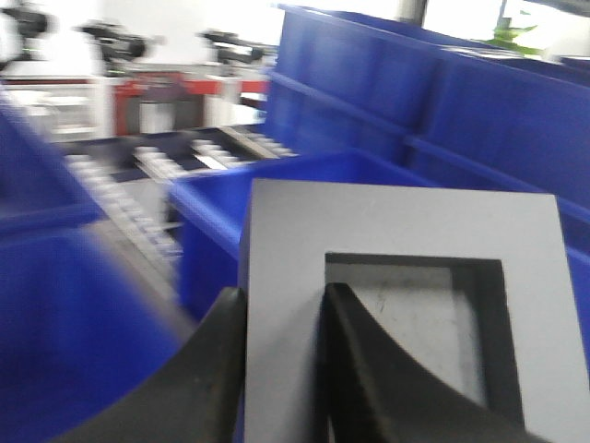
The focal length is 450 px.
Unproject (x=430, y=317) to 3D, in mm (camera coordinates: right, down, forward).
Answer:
(45, 35, 138)

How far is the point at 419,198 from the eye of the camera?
0.142 meters

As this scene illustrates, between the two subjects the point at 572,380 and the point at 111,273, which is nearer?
the point at 572,380

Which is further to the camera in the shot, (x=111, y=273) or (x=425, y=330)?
(x=111, y=273)

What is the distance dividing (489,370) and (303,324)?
6.0 centimetres

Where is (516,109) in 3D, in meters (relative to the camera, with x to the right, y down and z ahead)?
(0.356, -0.141, 0.694)

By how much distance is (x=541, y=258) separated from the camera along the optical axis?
14.0 cm

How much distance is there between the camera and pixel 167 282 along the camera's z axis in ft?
2.047

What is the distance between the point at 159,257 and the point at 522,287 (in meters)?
0.610

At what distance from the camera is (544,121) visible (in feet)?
2.192

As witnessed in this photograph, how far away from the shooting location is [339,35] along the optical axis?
91.3cm

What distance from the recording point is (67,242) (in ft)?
1.371

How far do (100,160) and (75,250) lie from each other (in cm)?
60.4

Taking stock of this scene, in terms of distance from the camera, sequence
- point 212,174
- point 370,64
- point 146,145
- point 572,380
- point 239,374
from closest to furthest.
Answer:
1. point 239,374
2. point 572,380
3. point 212,174
4. point 370,64
5. point 146,145

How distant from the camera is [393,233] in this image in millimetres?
136

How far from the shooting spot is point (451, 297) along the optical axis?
142mm

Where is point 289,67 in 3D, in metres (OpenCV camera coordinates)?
(0.015, -0.316, 1.072)

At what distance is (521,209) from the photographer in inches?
5.69

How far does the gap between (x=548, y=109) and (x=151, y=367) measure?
2.065 ft

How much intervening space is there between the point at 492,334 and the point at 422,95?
714 millimetres

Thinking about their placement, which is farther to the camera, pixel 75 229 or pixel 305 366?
pixel 75 229

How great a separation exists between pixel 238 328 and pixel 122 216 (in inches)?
29.27

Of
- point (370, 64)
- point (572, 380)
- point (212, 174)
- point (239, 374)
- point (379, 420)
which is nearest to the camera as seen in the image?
point (379, 420)
